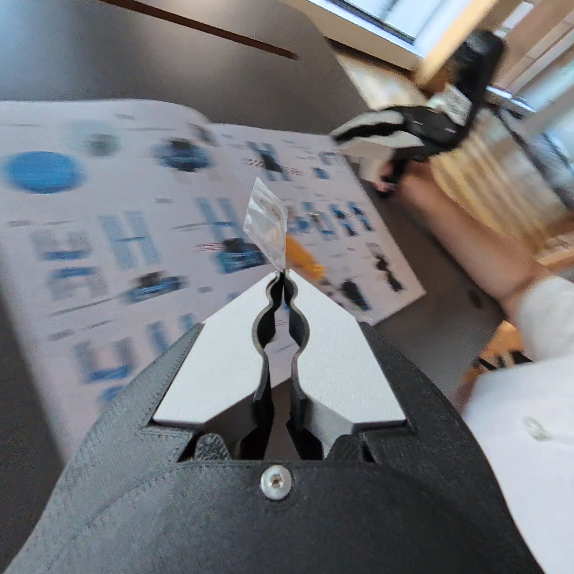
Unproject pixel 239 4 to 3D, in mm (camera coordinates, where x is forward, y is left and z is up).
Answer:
(473, 80, 479)

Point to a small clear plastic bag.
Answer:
(267, 221)

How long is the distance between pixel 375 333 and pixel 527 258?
1.650ft

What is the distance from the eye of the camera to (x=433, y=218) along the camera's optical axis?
44.4cm

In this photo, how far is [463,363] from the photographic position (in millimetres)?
363

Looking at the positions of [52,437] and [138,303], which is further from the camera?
[138,303]

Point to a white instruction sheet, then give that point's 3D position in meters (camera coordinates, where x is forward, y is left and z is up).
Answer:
(112, 199), at (0.215, 0.139, 0.069)

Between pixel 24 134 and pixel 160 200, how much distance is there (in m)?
0.104

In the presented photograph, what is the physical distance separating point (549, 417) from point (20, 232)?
477 mm

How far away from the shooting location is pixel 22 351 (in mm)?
157

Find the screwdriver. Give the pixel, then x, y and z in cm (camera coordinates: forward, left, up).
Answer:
(301, 254), at (27.7, -1.5, 3.3)

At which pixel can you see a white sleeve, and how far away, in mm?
(534,374), 315 mm

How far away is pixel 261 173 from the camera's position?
321mm

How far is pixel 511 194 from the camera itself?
16.590ft

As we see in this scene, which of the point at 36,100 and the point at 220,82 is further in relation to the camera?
the point at 220,82

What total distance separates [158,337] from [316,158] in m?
0.332

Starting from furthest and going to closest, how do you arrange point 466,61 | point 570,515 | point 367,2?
point 367,2 > point 466,61 > point 570,515

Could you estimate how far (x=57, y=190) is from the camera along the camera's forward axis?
20.1 centimetres

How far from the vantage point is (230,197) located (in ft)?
0.876

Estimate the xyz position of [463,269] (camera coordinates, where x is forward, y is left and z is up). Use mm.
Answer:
(477, -313, 30)

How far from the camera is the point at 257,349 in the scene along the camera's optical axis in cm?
8.4
